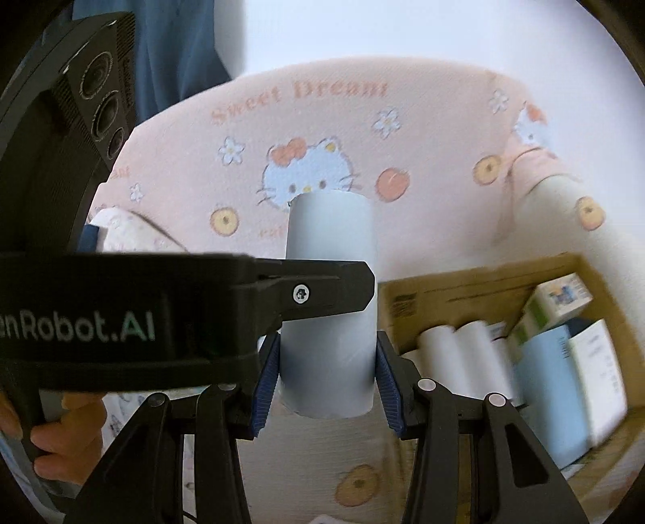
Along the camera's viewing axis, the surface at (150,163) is 43.7cm out.
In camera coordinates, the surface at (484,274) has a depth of 24.1cm.
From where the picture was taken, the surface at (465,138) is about 39.3cm away.
